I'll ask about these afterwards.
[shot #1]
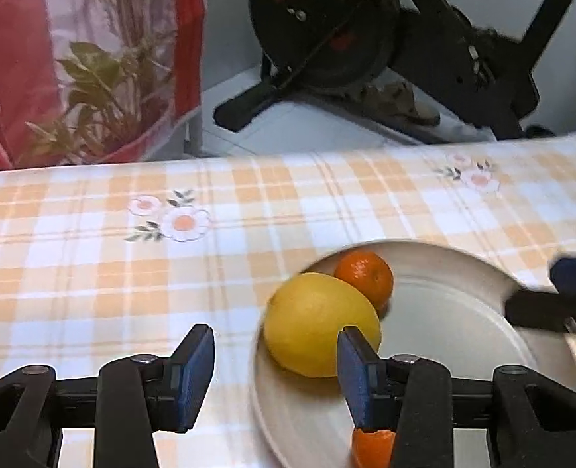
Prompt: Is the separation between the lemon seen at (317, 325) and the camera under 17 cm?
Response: Nope.

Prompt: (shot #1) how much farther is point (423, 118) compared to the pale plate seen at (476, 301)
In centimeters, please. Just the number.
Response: 110.6

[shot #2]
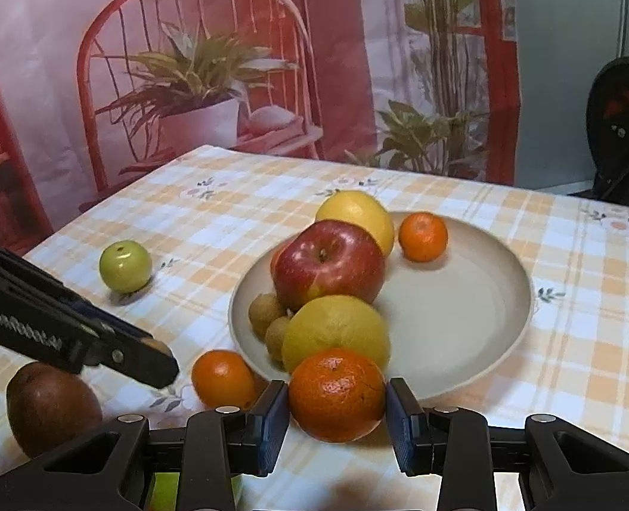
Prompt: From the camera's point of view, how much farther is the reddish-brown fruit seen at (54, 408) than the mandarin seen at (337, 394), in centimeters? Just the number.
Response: 7.4

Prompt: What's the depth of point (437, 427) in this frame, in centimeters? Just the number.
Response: 9.7

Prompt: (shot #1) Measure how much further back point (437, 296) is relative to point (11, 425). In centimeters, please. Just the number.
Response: 25.1

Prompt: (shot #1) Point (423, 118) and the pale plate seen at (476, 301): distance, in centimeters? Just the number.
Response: 120.5

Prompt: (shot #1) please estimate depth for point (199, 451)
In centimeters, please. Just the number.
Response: 24.0

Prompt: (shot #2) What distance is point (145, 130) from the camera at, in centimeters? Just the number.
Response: 70.7

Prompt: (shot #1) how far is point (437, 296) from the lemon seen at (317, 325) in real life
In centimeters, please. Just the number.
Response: 11.3

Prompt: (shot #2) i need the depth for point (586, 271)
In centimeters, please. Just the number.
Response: 29.7

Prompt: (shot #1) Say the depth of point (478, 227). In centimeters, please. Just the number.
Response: 38.8

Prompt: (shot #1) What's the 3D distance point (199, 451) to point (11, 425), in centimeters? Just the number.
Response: 18.9

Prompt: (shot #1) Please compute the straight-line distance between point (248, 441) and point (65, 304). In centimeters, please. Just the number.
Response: 15.0

